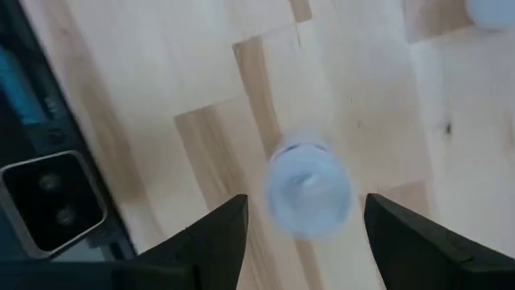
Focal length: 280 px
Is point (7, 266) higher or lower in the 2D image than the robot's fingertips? Lower.
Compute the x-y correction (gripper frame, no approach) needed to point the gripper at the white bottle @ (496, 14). 9.3 centimeters right / 7.3 centimeters up.
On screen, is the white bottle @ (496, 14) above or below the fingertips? Above.
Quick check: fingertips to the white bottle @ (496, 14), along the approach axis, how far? About 5.4 centimeters.
